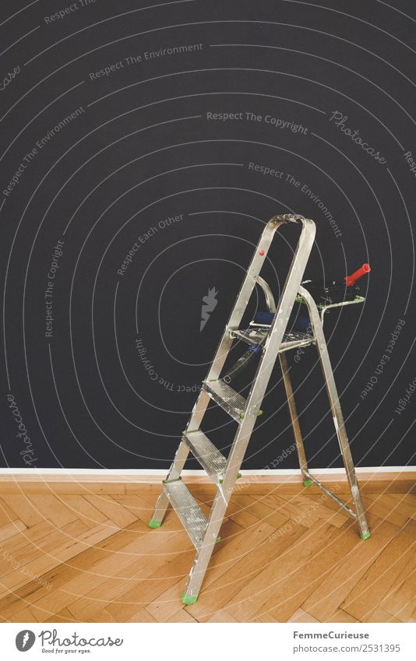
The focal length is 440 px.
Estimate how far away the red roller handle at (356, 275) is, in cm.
153.0
